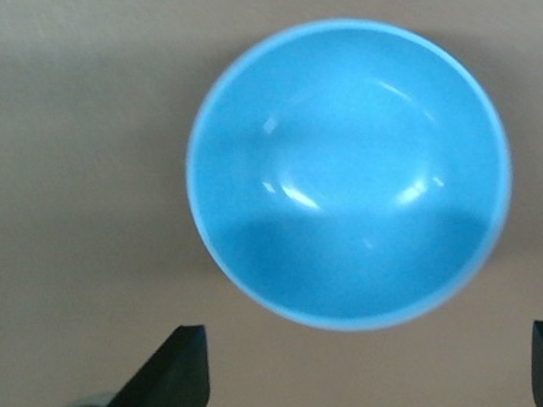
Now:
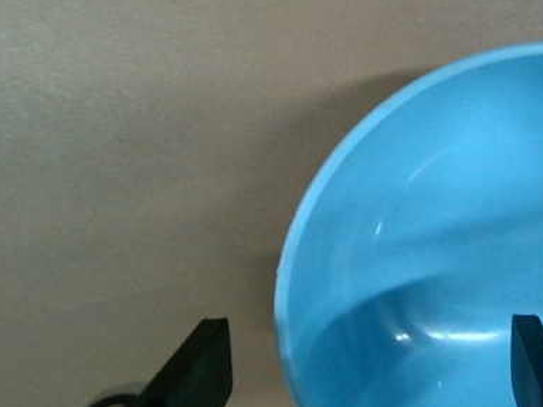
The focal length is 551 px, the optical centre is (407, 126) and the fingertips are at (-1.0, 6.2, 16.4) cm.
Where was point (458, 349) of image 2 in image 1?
[306, 209]
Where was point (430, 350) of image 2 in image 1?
[289, 205]
